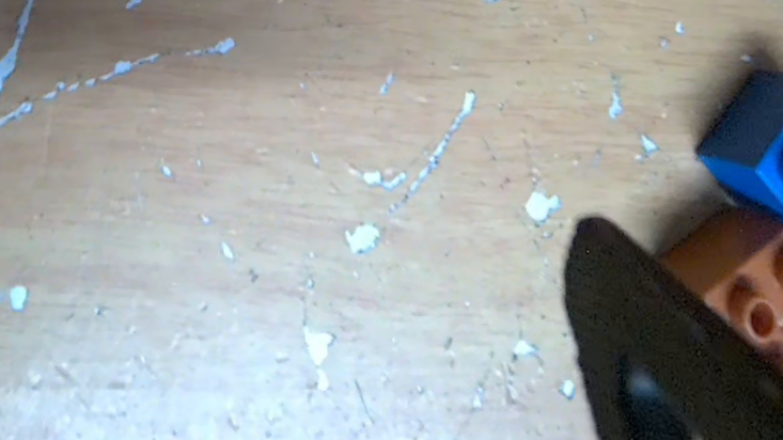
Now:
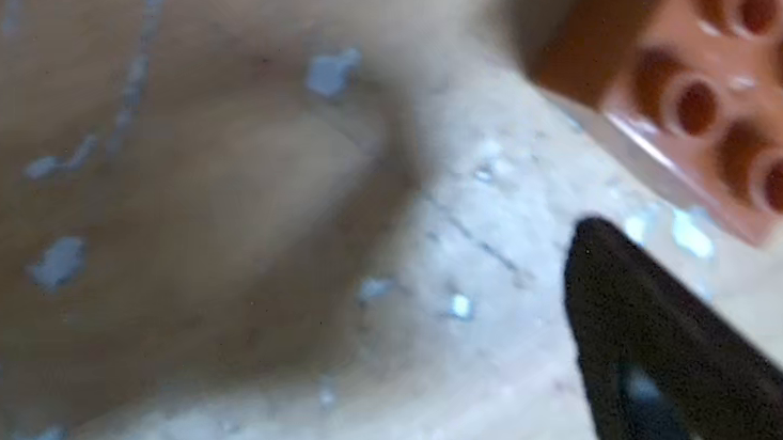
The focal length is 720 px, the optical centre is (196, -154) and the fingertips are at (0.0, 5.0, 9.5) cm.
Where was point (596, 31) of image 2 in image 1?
[708, 253]
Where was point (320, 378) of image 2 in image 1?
[477, 388]
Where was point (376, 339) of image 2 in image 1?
[516, 381]
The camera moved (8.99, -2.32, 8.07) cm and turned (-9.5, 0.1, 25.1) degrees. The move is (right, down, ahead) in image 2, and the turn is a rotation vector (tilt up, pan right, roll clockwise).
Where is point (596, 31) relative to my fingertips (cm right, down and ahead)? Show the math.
Same point in image 1: (708, 253)
Lens distortion: small
Without the rotation = (708, 253) rotated by (9.5, -0.1, -25.1) degrees = (774, -123)
Parallax in x = 774 - 596 = 178 px
Pixels from centre = 774 - 196 = 578 px
Depth = (focal length × move right - pixels from centre × move ahead) / parallax = (720 × 8.99 - 578 × 8.07) / 178 = (6472.8 - 4664.46) / 178 = 1808.34 / 178 = 10.2 cm
Right of the camera ≈ 5.7 cm
Down from the camera ≈ 2.4 cm
Offset = (right, down, depth) - fingertips = (5.7, 2.4, 10.2) - (0.0, 5.0, 9.5) = (5.7, -2.6, 0.7) cm
Between the fingers? no
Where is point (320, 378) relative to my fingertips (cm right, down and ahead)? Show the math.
Same point in image 1: (477, 388)
Lens distortion: small
Without the rotation = (477, 388) rotated by (9.5, -0.1, -25.1) degrees = (613, 75)
Parallax in y = 75 - 378 = -303 px
Pixels from centre = 75 - (-154) = 229 px
Depth = (focal length × move down - pixels from centre × move ahead) / parallax = (720 × (-2.32) - 229 × 8.07) / (-303) = (-1670.4 - 1848.03) / (-303) = -3518.43 / (-303) = 11.6 cm
Right of the camera ≈ 2.0 cm
Down from the camera ≈ 8.0 cm
Offset = (right, down, depth) - fingertips = (2.0, 8.0, 11.6) - (0.0, 5.0, 9.5) = (2.0, 3.0, 2.1) cm
Between the fingers? no
